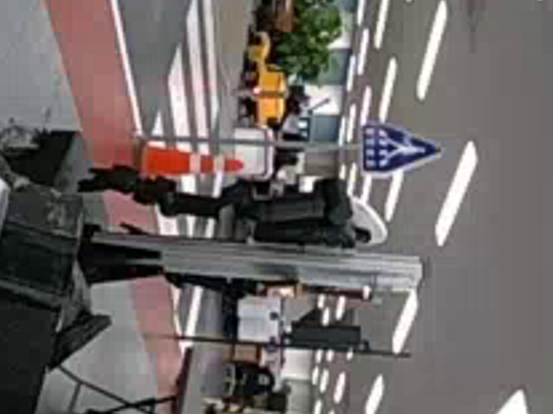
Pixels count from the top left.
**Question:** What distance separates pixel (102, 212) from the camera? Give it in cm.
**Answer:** 220 centimetres.

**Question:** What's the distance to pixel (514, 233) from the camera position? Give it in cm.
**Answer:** 454 centimetres.

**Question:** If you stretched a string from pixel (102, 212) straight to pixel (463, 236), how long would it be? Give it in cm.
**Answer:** 421 centimetres.

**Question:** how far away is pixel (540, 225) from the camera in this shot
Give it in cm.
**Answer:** 413 centimetres.

